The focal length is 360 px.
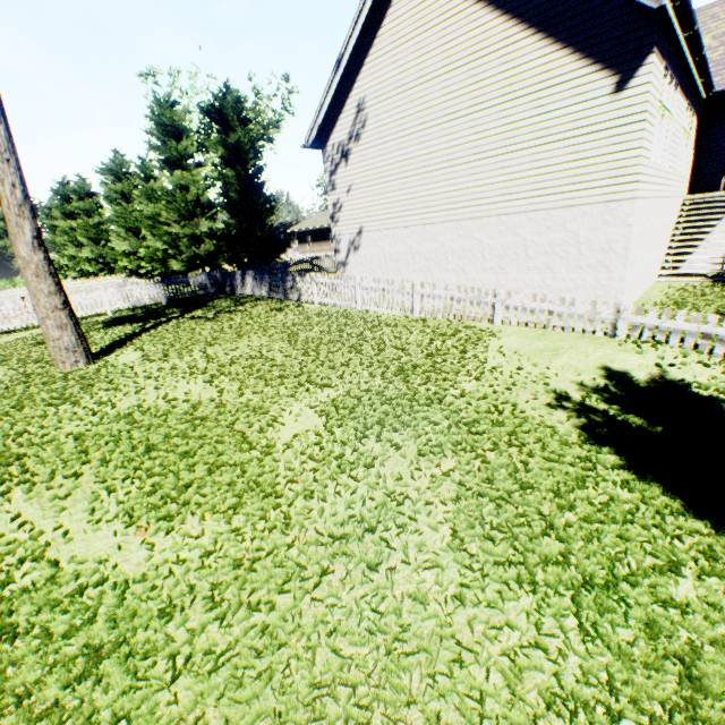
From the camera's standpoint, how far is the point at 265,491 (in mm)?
3975

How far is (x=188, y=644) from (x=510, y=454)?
344 cm

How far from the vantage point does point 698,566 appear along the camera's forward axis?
2.92m

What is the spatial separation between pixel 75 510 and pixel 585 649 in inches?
193

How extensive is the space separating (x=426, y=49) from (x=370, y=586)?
42.6ft

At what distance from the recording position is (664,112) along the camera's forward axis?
30.2ft

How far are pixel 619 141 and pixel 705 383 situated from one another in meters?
5.64

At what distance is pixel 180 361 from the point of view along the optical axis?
880 cm

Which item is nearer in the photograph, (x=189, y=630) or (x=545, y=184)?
(x=189, y=630)

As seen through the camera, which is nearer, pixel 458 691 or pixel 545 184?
pixel 458 691

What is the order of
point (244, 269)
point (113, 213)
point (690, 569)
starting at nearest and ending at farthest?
1. point (690, 569)
2. point (244, 269)
3. point (113, 213)

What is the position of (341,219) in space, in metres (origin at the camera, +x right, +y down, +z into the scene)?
(-0.83, -5.68, 14.37)

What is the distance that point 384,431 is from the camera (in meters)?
4.73

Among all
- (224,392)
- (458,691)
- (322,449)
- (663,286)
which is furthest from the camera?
(663,286)

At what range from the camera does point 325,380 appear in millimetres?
6770

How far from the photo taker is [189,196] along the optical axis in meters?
27.1

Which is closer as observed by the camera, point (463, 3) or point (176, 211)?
point (463, 3)

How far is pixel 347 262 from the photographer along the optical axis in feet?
48.8

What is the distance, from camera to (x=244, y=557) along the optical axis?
10.6 feet

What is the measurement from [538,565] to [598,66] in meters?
10.1

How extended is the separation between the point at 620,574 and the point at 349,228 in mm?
13564

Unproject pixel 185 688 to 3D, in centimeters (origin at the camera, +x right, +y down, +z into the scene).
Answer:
(-114, 210, 234)

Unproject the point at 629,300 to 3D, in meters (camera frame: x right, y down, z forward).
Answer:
(7.02, -1.62, 9.54)
